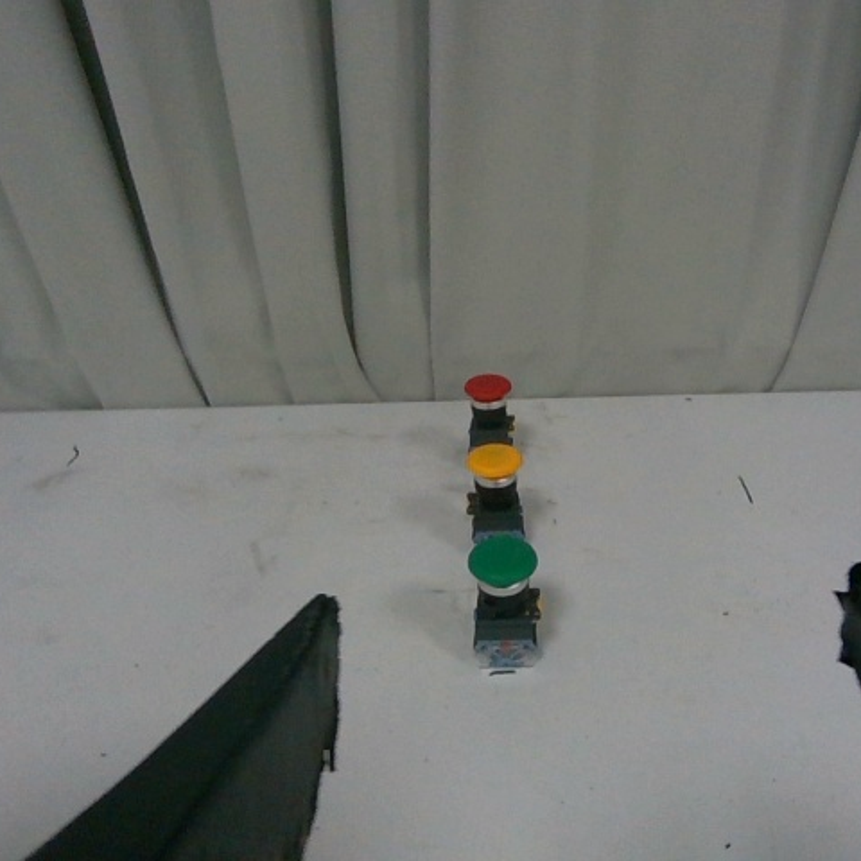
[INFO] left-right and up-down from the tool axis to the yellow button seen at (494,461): Left 0.016m, then down 0.185m
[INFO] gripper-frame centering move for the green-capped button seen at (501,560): Left 0.011m, then down 0.184m
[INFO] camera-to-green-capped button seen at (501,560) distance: 0.392m
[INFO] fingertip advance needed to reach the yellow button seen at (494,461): 0.335m
